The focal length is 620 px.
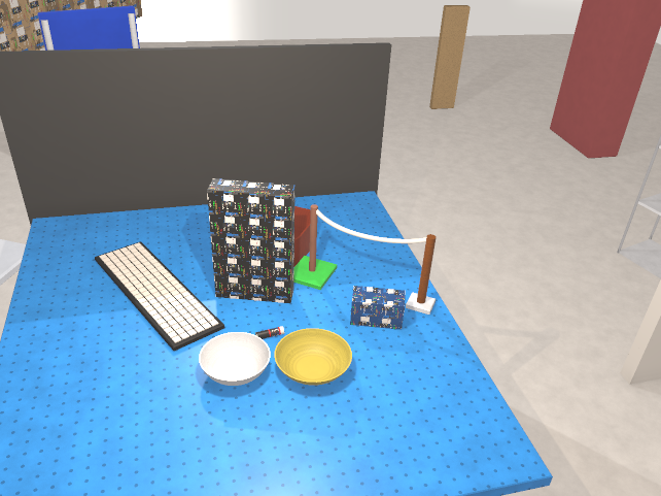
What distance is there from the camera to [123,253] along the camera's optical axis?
1.65 meters

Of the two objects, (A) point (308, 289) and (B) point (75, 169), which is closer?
(A) point (308, 289)

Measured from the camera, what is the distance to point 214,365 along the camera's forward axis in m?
1.32

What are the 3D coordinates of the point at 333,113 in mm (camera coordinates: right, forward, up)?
(8, 1850, 397)

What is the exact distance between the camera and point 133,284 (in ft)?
5.05

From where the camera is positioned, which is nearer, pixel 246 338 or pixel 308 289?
pixel 246 338

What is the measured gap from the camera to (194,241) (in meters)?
1.74

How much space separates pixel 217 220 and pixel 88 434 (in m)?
0.52

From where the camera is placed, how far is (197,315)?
4.757 ft

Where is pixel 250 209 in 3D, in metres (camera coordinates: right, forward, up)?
(-0.178, 1.388, 0.085)

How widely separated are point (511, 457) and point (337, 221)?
907 millimetres

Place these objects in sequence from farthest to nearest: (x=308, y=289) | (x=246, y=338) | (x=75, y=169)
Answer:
(x=75, y=169), (x=308, y=289), (x=246, y=338)

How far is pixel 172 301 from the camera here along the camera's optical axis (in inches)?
58.60

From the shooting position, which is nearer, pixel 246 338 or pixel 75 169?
pixel 246 338

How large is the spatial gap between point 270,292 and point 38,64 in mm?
822

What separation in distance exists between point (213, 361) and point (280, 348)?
0.15m

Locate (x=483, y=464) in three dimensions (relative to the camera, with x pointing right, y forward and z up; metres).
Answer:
(0.288, 1.150, -0.407)

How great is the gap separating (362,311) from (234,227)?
1.168 ft

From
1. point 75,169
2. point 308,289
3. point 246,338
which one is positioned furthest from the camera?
point 75,169

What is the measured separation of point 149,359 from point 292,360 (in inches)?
12.25

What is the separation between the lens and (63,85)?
5.328 feet

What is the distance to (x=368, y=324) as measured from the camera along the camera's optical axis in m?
1.46

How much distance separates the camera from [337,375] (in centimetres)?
126.7
